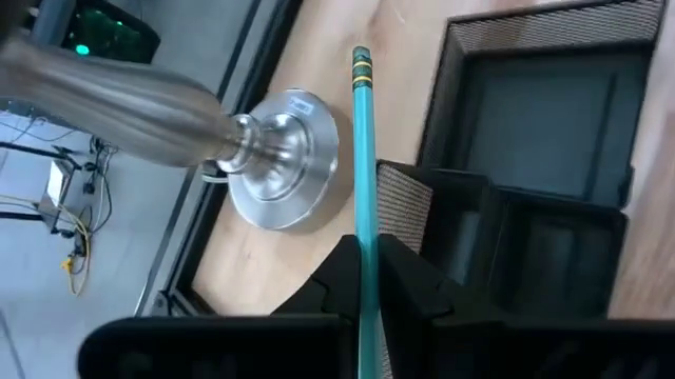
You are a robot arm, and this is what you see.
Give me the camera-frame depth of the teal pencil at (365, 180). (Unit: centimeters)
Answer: Roughly 10.3 cm.
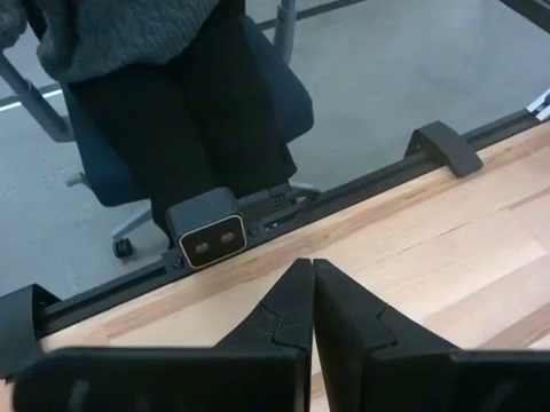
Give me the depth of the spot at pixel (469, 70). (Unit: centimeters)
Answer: Roughly 160.8 cm.
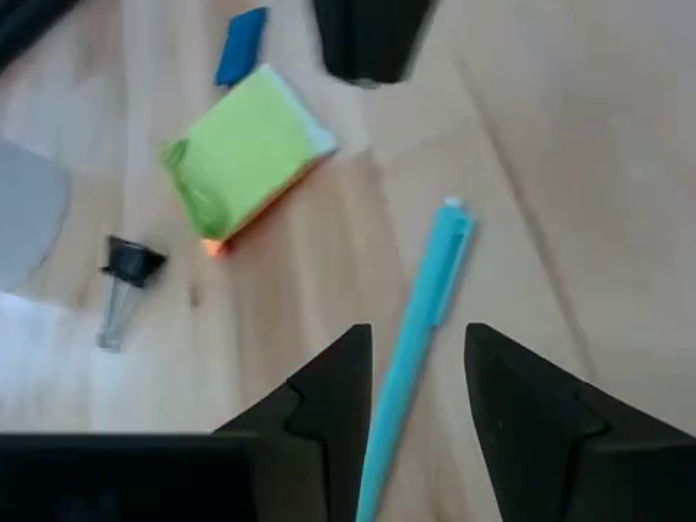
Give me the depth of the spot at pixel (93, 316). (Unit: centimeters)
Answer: Roughly 26.4 cm.
